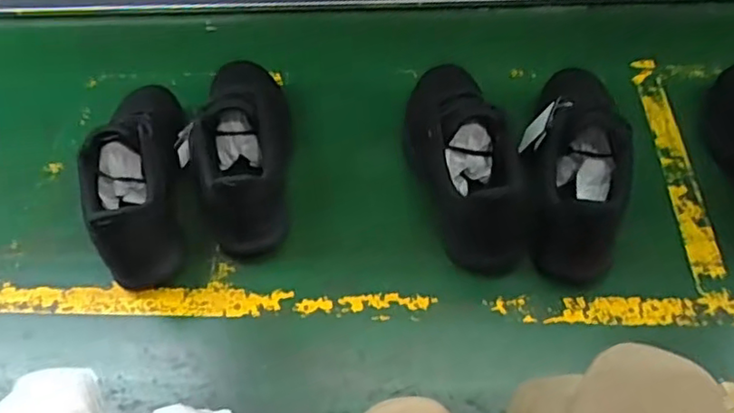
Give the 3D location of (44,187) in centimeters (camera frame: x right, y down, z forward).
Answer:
(-49.9, -3.0, 99.6)

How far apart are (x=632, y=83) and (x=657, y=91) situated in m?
0.038

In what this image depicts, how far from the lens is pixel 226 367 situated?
74.9 centimetres

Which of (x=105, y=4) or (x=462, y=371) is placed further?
(x=105, y=4)

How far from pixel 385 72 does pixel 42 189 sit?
0.577 metres

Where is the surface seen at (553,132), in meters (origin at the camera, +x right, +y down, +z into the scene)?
(0.232, -0.092, 0.800)

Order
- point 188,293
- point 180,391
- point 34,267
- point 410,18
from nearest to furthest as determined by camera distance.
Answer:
point 180,391
point 188,293
point 34,267
point 410,18

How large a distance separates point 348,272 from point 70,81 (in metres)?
0.602

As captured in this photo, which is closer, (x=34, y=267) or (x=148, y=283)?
(x=148, y=283)

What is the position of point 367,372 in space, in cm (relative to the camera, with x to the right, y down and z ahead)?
(0.1, 18.9, 73.2)

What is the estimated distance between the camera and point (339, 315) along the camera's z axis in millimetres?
779

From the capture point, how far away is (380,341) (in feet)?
2.481

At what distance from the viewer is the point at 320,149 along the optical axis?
99.2 cm

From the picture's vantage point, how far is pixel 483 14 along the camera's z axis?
3.662ft

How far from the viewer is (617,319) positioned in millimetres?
755

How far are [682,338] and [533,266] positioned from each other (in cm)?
18.3

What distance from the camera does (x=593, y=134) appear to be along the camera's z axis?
773 millimetres

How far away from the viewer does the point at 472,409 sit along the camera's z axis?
2.260ft

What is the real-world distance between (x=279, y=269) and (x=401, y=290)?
0.172 metres

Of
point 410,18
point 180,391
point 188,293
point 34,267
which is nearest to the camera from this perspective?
point 180,391

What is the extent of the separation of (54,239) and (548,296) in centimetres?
74.1

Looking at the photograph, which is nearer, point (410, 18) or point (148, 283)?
point (148, 283)

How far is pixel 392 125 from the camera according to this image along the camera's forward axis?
38.91 inches
